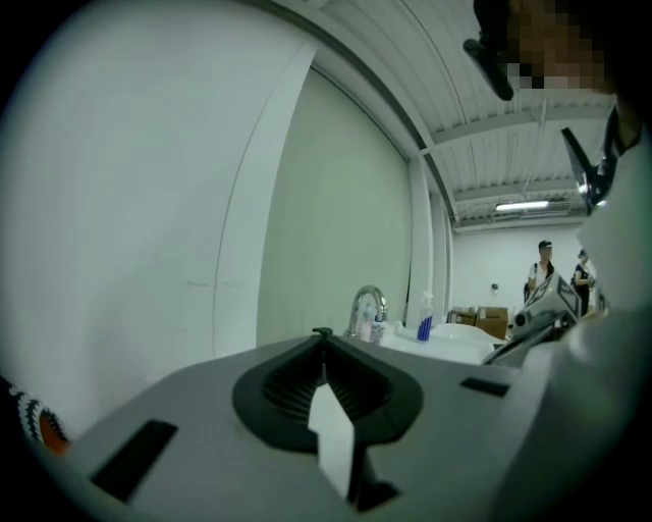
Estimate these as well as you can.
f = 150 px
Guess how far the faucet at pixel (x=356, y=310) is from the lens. About 0.432 metres.
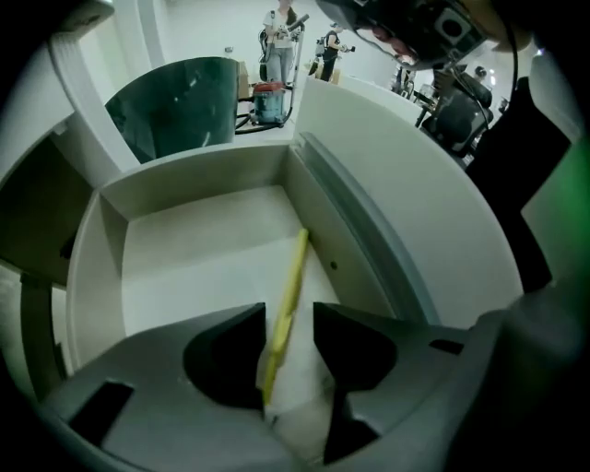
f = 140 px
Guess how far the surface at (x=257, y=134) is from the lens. About 1.113 metres.
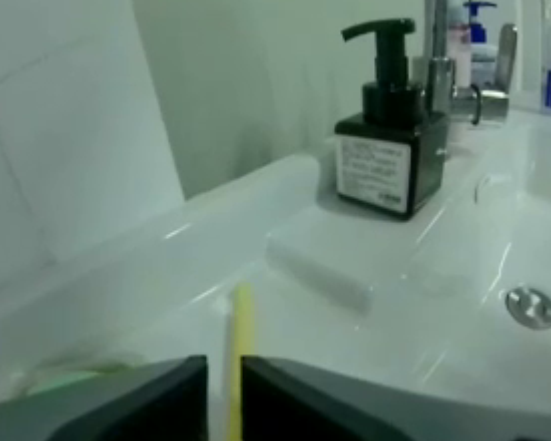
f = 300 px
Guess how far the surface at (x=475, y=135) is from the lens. About 0.369 metres.
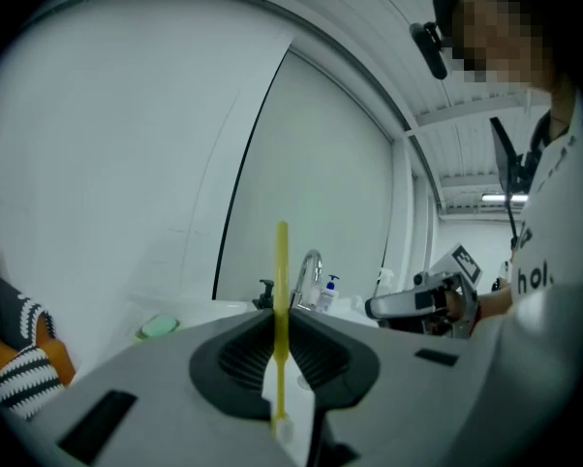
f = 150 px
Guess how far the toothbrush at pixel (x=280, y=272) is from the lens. About 0.120 metres.
